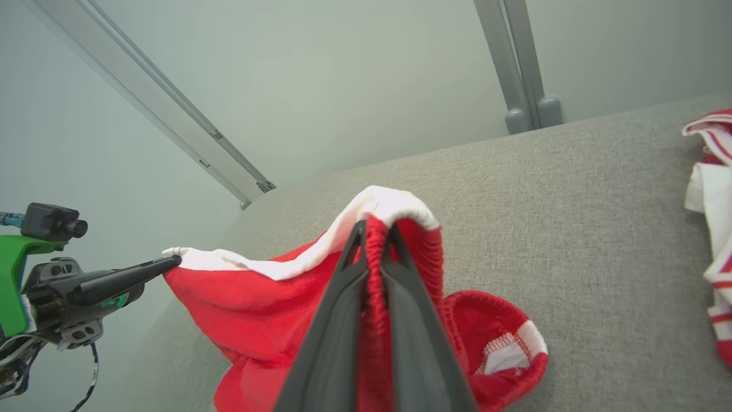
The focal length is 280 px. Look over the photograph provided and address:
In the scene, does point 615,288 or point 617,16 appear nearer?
point 615,288

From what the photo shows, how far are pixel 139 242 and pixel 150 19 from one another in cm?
62.3

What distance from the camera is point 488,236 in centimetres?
24.3

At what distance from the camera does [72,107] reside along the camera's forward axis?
28.65 inches

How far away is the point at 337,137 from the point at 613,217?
67.6 cm

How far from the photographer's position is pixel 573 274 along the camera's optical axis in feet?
0.613

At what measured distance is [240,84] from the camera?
2.524 ft

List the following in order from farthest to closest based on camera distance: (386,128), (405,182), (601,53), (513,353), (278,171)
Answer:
(278,171)
(386,128)
(601,53)
(405,182)
(513,353)

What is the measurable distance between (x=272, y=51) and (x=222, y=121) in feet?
1.287

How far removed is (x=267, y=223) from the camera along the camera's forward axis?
0.516 m

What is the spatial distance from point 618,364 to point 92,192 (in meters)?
1.092

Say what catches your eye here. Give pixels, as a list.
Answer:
- red cloth (274,320)

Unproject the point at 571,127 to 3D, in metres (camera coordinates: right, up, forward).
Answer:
(0.217, 0.081, 0.294)

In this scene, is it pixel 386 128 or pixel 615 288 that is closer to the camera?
pixel 615 288

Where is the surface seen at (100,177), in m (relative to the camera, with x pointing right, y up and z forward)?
(-0.761, 0.075, 0.769)

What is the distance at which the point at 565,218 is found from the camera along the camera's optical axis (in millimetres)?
216

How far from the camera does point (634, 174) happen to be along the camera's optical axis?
0.695ft

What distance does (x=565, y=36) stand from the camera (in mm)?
439
